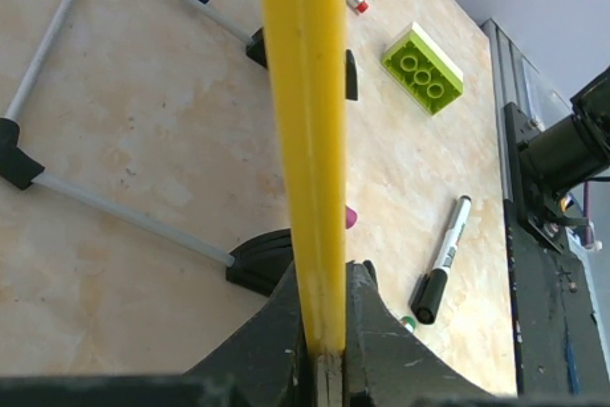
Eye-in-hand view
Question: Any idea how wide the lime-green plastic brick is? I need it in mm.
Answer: approx. 41 mm

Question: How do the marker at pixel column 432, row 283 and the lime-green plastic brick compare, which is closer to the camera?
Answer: the marker

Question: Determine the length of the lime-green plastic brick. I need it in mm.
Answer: approx. 68 mm

